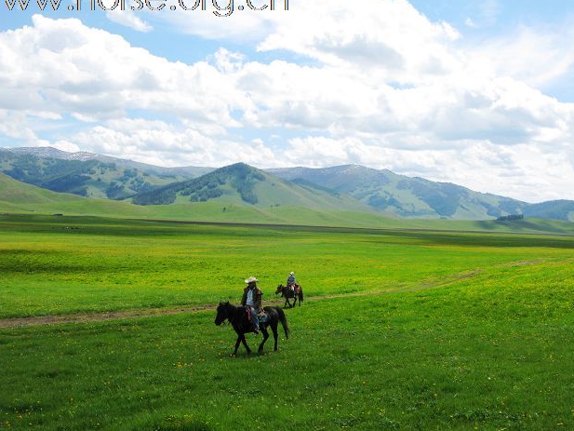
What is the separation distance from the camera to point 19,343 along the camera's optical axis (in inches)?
1001

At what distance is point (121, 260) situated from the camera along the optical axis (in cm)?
7857

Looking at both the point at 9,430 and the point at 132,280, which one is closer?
the point at 9,430

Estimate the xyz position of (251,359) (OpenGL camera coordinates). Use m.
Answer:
(-1.58, -6.47, -20.91)

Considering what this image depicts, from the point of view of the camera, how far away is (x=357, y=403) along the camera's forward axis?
49.9ft

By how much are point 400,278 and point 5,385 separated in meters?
48.4

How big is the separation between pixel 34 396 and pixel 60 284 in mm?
41894

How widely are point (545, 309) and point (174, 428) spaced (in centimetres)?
2836

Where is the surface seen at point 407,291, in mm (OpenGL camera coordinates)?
(11646, -7372, -44750)

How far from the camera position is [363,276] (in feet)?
207

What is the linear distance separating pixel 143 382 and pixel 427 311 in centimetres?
2226

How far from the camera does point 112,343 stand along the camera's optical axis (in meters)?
25.0

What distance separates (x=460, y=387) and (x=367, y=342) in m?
8.09

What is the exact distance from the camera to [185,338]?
86.3ft

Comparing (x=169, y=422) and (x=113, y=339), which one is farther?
(x=113, y=339)

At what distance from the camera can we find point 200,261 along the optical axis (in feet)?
263

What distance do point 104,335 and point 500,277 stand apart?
41.2 metres

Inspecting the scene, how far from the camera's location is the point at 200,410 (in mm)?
14666

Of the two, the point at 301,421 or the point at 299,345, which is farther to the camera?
the point at 299,345

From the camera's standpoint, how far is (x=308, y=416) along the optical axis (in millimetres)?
14092

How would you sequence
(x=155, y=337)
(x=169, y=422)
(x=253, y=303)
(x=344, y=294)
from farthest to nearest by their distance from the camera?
(x=344, y=294), (x=155, y=337), (x=253, y=303), (x=169, y=422)

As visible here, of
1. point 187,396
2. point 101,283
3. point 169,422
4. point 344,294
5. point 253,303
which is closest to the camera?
point 169,422

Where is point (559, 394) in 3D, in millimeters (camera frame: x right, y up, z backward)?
(9058, -5945, -15349)
